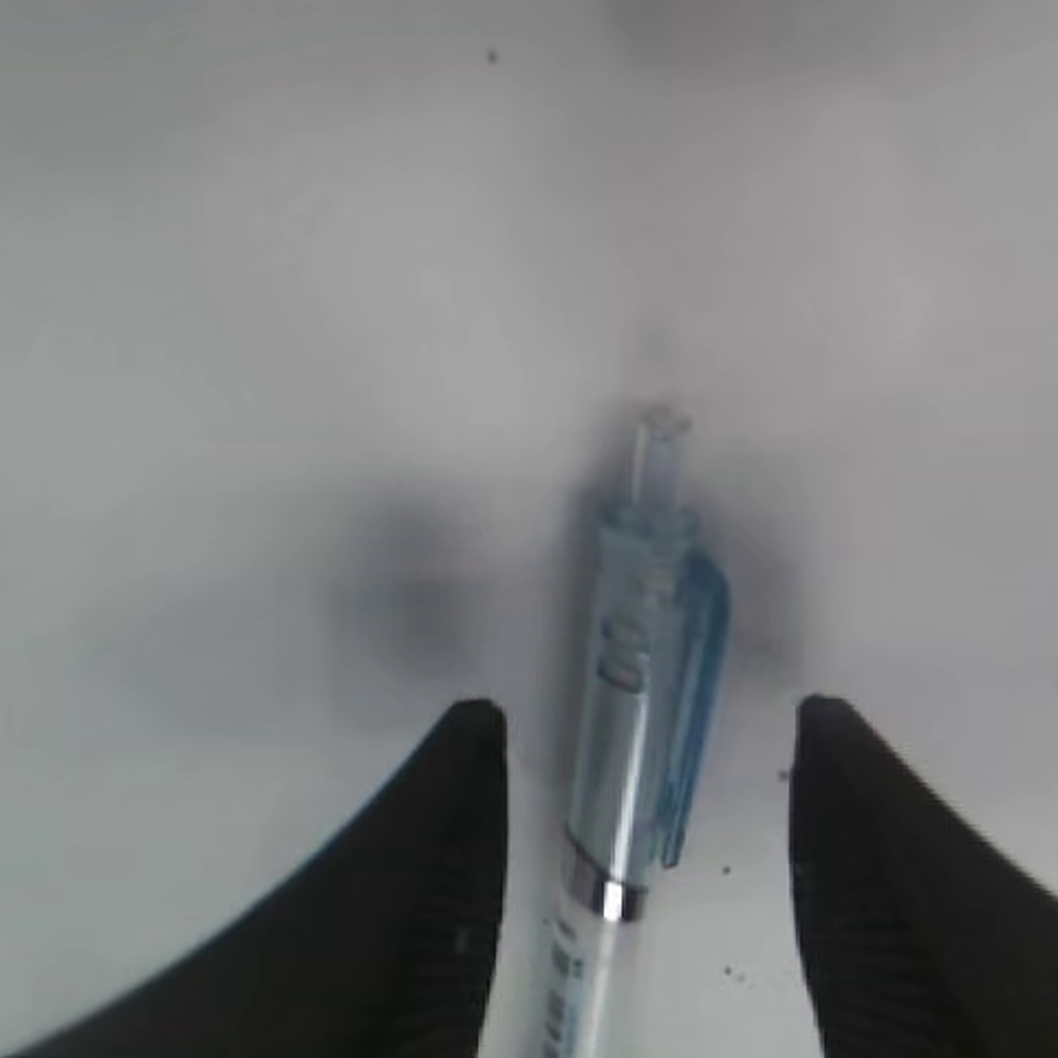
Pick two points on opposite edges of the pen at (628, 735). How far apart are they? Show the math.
True span ≈ 1.5 cm
Opposite edges: (580, 730), (705, 744)
Apparent span = √((705 - 580)² + (744 - 730)²) = 126 px
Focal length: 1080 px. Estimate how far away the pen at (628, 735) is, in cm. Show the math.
Distance from the camera = focal length · true span / apparent span = 1080 · 1.5 / 126 = 12.9 cm
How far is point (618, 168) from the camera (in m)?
0.109
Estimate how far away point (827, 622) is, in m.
0.128
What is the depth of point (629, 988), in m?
0.148
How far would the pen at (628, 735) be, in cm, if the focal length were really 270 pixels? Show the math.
Distance from the camera = focal length · true span / apparent span = 270 · 1.5 / 126 = 3.2 cm
